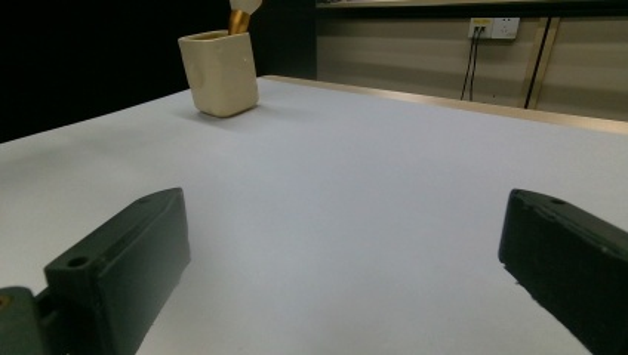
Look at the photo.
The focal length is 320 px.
The cup — how wide is it in reality?
(A) 0.010 metres
(B) 0.046 metres
(C) 0.021 metres
(D) 0.101 metres
D
